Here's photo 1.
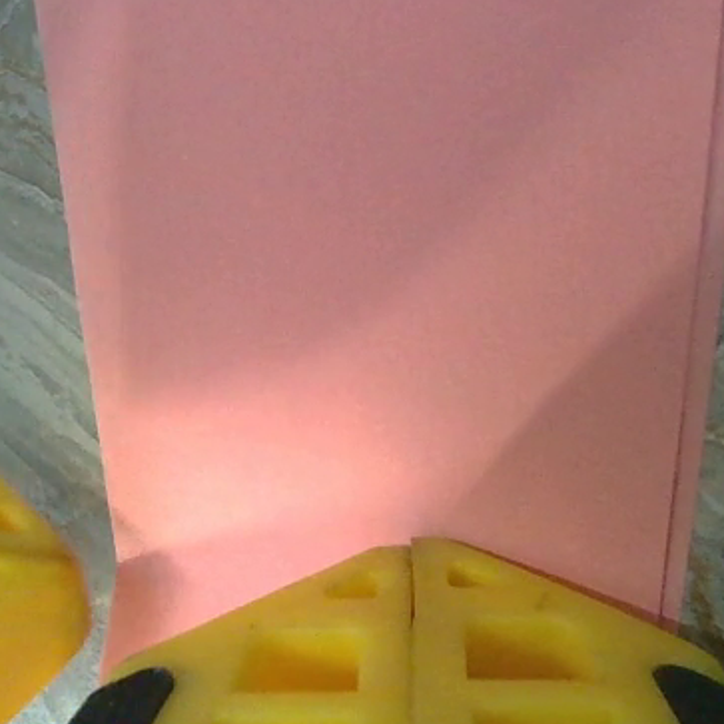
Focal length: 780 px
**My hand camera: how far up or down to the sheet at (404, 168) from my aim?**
Up: 4.8 centimetres

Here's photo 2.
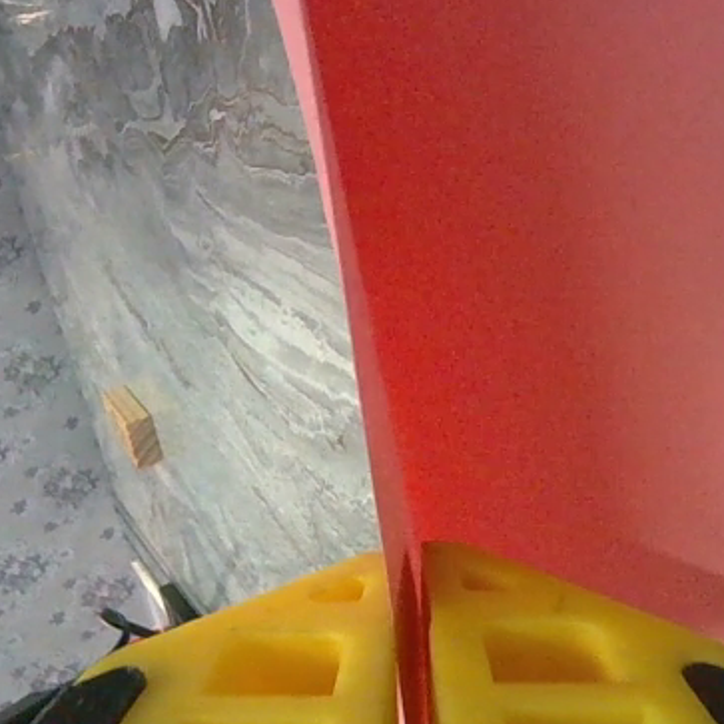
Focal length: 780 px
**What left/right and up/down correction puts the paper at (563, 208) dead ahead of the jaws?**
Right: 1.8 centimetres and up: 4.0 centimetres

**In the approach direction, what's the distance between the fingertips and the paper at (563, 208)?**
Roughly 2.0 centimetres

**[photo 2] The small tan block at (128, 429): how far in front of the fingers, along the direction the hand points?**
Roughly 28.2 centimetres

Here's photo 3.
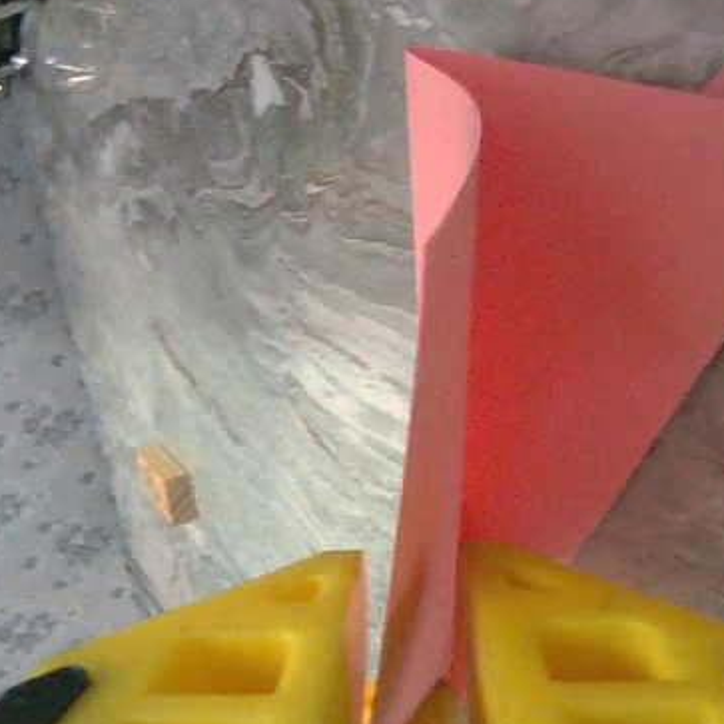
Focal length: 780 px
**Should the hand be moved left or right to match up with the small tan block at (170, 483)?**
Left

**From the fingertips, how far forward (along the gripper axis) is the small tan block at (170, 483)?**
Roughly 27.3 centimetres

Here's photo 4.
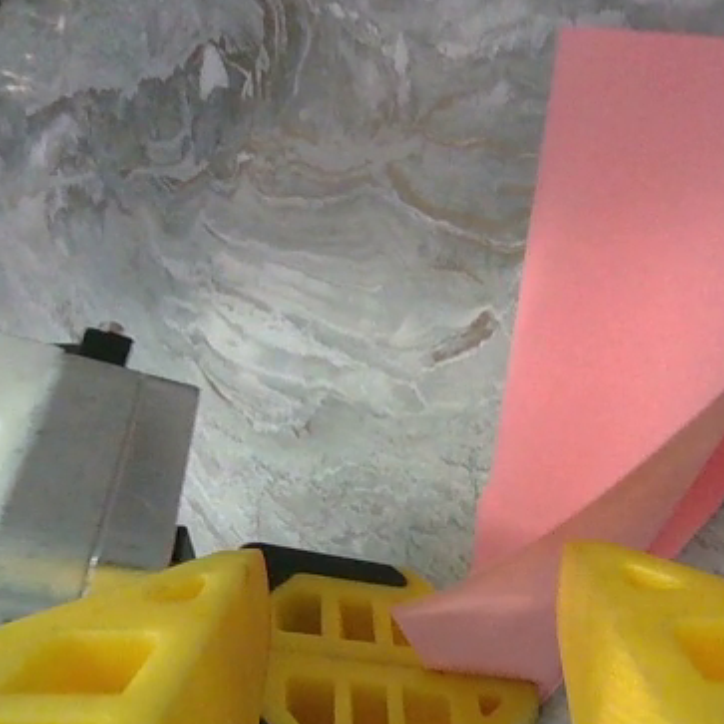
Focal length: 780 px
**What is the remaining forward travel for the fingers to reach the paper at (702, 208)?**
Roughly 5.5 centimetres

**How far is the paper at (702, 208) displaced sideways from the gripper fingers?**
Right: 4.9 centimetres

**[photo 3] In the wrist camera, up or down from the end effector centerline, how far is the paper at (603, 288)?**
Up: 2.6 centimetres

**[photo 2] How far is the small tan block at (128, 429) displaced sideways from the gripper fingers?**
Left: 15.1 centimetres

